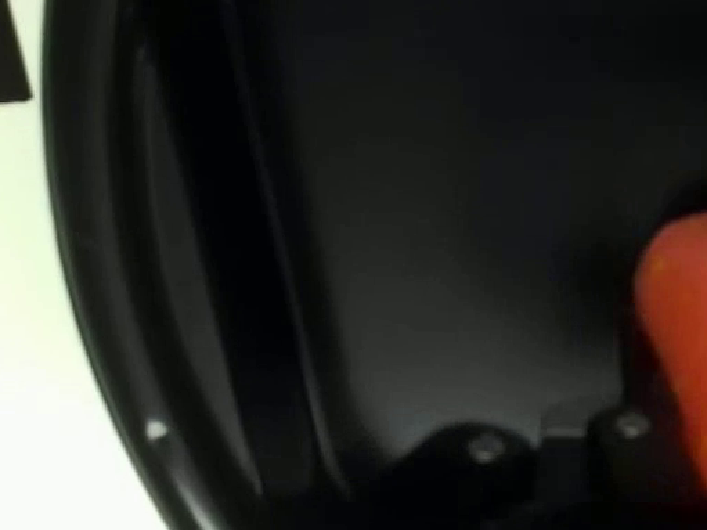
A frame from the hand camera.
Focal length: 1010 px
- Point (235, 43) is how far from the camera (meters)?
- 0.187 metres.
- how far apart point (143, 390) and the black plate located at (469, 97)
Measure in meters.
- 0.076 metres.
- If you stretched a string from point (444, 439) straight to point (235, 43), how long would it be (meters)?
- 0.095 metres.
